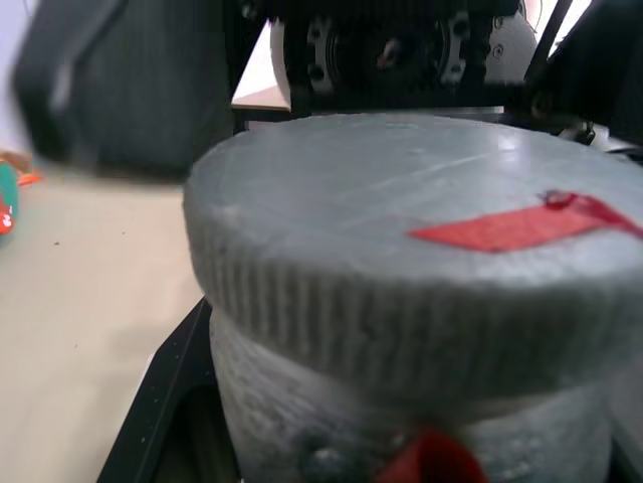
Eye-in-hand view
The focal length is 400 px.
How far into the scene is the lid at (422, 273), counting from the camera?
5 cm
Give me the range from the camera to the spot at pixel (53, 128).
7 cm
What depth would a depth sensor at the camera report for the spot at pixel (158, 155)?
8 cm
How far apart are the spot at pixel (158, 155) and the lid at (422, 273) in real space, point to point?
6 cm
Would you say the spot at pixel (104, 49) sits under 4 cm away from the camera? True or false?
false
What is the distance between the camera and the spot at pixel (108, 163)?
7 cm
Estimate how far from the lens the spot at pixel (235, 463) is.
7 cm
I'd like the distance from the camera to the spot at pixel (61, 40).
7 cm
